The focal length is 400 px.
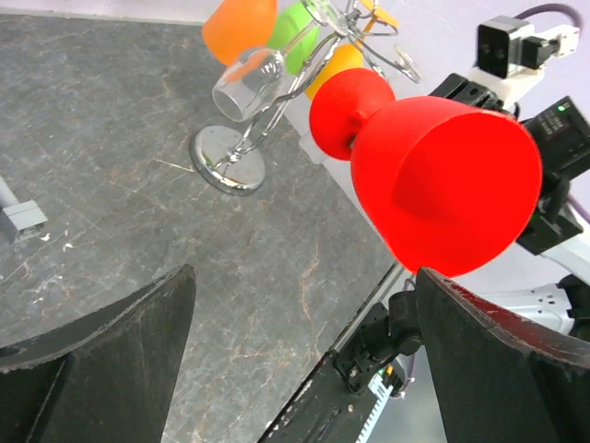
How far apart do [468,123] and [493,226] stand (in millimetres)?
56

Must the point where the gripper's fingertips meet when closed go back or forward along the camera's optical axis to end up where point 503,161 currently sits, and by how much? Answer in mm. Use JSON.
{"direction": "forward", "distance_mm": 27}

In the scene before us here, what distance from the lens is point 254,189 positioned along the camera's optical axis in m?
0.722

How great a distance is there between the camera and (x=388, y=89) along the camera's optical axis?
31.7cm

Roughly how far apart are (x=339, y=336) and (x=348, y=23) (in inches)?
19.16

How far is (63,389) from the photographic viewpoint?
70 mm

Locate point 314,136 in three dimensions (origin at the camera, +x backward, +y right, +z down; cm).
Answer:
(-32.1, 1.6, -6.9)

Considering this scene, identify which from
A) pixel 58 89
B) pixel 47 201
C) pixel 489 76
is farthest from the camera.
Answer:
pixel 58 89

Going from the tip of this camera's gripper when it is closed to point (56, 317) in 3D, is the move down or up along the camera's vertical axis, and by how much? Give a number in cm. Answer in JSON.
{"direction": "down", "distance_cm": 8.5}

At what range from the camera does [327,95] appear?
12.11 inches

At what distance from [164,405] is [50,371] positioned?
61mm

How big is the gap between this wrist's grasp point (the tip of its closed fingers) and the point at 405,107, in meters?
0.107

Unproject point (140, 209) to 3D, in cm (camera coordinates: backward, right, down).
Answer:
(-57.0, -21.7, -1.6)

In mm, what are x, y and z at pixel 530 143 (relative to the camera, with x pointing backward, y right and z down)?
(-171, 104, -34)

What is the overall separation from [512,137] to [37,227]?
0.489 metres

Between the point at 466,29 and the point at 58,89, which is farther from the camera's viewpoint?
the point at 466,29

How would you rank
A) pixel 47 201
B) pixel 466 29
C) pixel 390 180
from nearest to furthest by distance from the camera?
pixel 390 180, pixel 47 201, pixel 466 29

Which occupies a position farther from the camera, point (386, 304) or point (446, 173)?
point (386, 304)

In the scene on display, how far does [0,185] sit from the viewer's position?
1.466 ft

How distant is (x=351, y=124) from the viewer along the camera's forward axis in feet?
1.038

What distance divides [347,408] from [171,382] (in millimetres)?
548

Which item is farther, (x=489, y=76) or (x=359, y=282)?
(x=359, y=282)

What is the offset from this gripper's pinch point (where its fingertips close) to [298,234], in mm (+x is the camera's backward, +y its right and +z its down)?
(-603, 3, 6)

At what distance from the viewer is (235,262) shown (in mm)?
626

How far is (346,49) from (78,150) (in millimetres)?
424

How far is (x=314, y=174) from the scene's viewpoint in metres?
0.891

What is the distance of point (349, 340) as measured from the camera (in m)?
0.679
